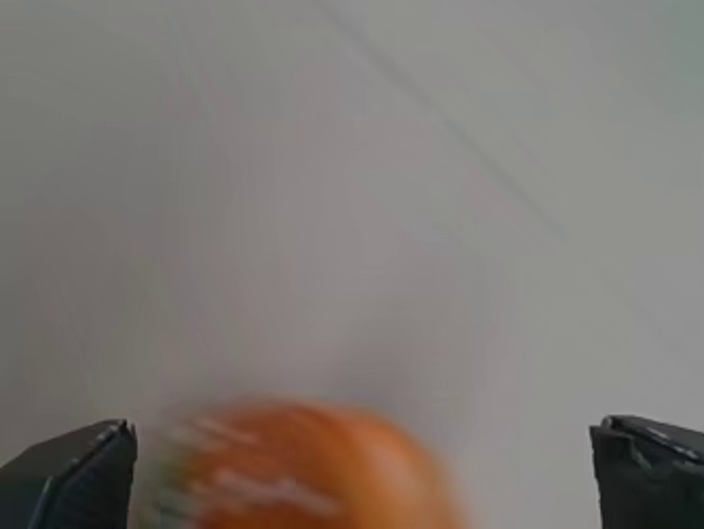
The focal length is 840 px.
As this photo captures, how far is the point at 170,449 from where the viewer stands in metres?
0.130

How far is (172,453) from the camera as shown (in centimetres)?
12.8

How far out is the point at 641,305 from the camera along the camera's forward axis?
0.765 feet

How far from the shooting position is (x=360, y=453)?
0.362 ft

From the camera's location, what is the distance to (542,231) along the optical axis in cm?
22.2

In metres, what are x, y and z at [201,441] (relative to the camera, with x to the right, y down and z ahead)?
(-0.023, 0.027, 0.122)

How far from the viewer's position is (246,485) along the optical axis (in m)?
0.110

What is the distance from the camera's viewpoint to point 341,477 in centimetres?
10.7

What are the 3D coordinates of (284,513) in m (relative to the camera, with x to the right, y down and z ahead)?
(-0.009, 0.033, 0.106)

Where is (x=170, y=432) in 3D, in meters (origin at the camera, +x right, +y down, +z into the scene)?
(-0.030, 0.028, 0.132)

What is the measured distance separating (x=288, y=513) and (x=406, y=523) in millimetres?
16

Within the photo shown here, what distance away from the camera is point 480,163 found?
0.221 m

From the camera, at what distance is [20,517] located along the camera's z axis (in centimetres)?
6.7
